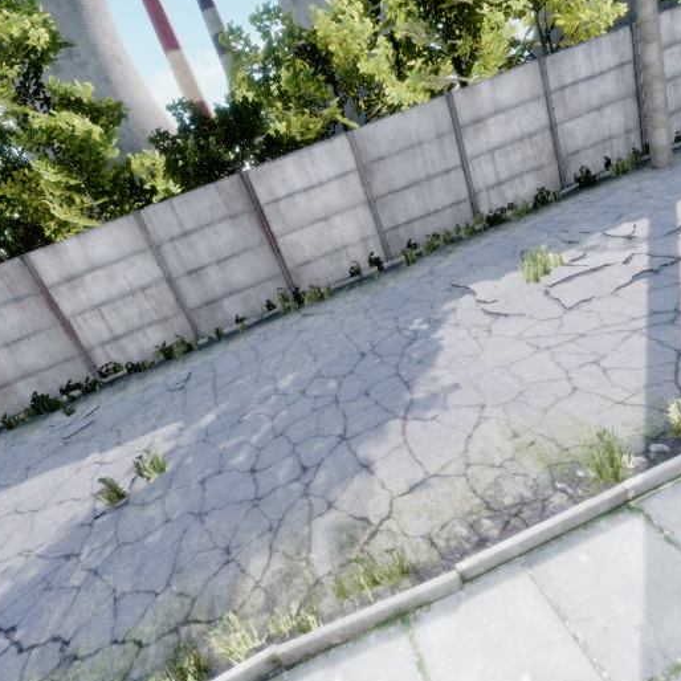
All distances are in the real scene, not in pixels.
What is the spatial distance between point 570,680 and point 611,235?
314 inches

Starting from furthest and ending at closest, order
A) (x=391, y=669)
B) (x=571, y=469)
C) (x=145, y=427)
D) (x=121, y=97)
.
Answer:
(x=121, y=97)
(x=145, y=427)
(x=571, y=469)
(x=391, y=669)

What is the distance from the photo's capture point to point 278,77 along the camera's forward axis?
14761 millimetres

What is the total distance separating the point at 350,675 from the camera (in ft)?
10.5

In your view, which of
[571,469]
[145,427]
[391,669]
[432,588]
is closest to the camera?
[391,669]

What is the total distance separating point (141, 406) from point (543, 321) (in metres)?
8.02

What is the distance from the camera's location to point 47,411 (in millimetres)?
11117

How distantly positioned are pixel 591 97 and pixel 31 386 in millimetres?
17552

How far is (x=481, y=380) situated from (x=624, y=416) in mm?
1700

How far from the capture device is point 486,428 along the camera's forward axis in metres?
4.86

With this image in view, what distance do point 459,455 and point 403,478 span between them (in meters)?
0.65

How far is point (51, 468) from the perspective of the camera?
26.5 ft

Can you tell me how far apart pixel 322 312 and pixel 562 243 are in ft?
18.2

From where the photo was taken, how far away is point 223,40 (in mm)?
14317

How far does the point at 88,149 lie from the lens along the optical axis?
10348 millimetres

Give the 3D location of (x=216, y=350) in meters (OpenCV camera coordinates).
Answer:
(-3.10, 0.21, 10.72)

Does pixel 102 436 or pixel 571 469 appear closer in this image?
pixel 571 469

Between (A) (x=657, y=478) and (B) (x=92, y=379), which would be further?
(B) (x=92, y=379)

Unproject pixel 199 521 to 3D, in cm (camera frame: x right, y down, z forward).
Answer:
(-168, 213, 526)

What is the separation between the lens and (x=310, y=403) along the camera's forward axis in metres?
6.75

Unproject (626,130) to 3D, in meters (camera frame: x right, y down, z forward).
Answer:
(8.61, -6.35, 12.21)

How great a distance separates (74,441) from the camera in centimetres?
877

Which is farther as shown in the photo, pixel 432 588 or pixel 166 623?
pixel 166 623
